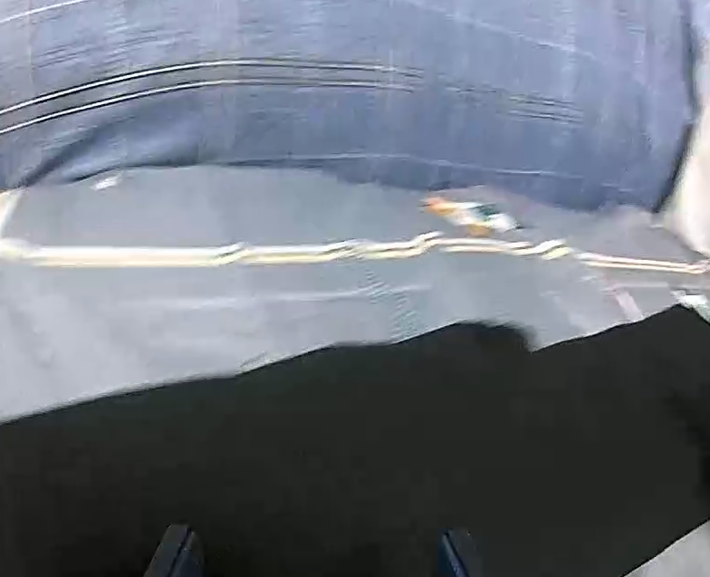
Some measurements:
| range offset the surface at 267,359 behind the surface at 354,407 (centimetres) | 4.0 |
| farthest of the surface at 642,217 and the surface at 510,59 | surface at 642,217 |
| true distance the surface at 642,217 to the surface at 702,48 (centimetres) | 31.5 |
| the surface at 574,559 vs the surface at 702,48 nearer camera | surface at 574,559 |
